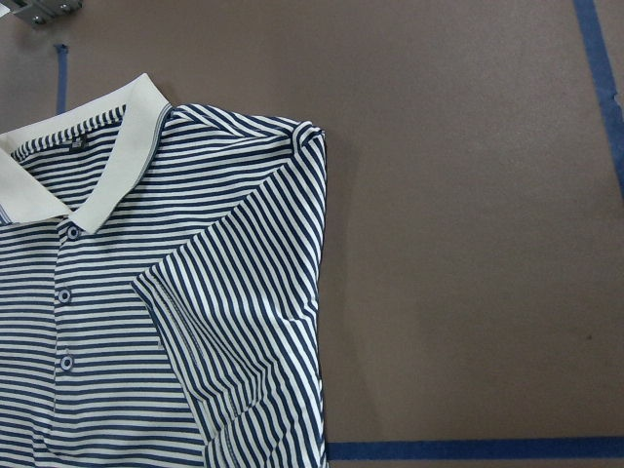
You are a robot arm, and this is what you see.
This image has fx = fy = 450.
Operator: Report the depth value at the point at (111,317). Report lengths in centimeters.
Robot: about 33.1 centimeters
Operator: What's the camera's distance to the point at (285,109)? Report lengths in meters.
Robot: about 0.319 meters
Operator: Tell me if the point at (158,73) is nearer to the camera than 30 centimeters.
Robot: no
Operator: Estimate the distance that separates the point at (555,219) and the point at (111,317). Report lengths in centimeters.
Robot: about 30.0 centimeters
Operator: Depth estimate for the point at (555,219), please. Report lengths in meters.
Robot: about 0.244 meters
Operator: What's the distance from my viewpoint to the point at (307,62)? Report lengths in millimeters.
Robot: about 319 millimeters
